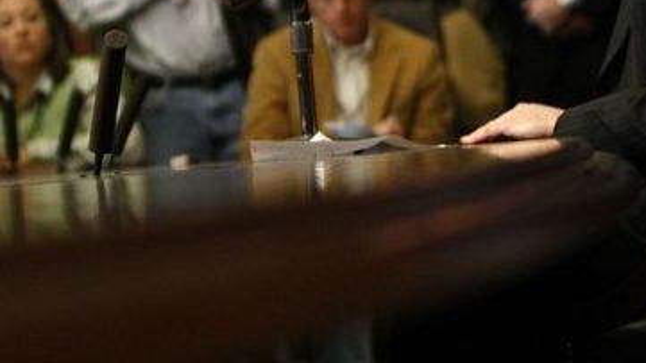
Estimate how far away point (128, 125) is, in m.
4.10
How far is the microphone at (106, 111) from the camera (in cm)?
357.7
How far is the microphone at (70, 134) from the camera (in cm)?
593.6
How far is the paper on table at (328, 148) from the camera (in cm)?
345.7
